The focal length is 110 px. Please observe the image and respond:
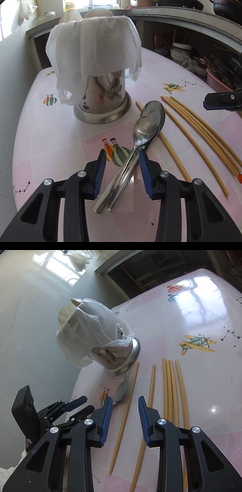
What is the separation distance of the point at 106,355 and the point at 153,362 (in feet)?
0.317

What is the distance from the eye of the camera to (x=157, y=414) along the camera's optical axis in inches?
3.47

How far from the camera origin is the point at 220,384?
113 millimetres

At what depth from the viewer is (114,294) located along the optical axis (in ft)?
3.212

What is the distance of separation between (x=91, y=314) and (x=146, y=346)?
13.9 cm

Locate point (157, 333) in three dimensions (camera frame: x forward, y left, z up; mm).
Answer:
(246, -84, 86)

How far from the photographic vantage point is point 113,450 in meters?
0.178

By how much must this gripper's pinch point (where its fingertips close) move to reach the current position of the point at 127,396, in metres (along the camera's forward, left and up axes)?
(0.094, -0.007, -0.011)

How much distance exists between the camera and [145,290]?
1.280 m

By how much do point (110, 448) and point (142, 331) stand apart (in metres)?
0.289

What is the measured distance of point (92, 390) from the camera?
0.317 metres

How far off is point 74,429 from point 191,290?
0.406m

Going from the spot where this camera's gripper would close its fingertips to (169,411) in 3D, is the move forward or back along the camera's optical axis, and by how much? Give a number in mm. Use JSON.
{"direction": "forward", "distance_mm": 19}

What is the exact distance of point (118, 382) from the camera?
0.261 metres

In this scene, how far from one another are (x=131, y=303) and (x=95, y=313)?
0.347m

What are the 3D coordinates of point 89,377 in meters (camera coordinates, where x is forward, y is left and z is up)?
(0.366, 0.103, -0.020)

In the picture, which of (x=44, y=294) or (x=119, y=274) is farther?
(x=119, y=274)

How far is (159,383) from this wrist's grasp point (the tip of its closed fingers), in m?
0.085

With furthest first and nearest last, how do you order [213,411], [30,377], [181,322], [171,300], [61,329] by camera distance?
[30,377]
[171,300]
[181,322]
[61,329]
[213,411]

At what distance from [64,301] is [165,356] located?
0.774 m

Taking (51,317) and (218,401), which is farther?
(51,317)

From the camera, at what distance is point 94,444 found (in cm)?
6.5

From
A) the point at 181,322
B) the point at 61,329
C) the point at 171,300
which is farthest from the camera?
the point at 171,300

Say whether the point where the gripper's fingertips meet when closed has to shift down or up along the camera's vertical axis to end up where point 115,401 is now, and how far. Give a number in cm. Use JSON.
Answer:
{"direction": "down", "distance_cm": 2.5}

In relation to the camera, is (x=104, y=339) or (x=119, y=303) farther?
(x=119, y=303)

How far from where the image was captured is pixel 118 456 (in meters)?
0.166

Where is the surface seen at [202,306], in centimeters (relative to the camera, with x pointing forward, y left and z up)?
(18.4, -18.6, 15.1)
